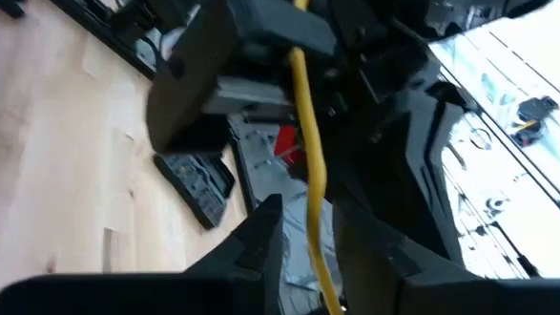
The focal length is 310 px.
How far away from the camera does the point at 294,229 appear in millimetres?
3382

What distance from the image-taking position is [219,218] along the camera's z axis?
0.537 metres

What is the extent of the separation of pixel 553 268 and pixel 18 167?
3626 mm

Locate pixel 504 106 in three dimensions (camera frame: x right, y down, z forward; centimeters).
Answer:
(254.2, -57.9, 346.6)

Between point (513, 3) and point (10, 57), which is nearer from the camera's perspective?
point (513, 3)

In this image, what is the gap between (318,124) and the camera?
0.119 m

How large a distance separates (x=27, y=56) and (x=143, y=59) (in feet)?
0.703

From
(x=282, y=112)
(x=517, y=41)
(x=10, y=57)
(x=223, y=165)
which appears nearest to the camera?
(x=282, y=112)

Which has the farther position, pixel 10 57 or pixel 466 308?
pixel 10 57

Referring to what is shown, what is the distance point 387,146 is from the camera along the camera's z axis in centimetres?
11.6

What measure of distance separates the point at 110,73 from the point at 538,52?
14.079 feet

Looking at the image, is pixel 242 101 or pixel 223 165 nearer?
pixel 242 101

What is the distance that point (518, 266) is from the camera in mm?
2625

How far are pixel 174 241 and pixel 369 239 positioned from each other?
15.98 inches

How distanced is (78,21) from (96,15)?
0.117 ft

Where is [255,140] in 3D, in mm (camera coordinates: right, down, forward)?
(-288, -194, 3594)

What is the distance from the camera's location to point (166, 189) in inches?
18.47

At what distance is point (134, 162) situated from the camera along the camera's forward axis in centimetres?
43.2

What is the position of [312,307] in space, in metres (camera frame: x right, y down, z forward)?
(0.294, 1.363, 2.793)

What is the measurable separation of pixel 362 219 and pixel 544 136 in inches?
166.37

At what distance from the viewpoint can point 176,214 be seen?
0.463 meters

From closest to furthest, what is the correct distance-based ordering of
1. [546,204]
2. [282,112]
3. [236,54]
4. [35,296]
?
1. [35,296]
2. [236,54]
3. [282,112]
4. [546,204]

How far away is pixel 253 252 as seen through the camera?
66mm
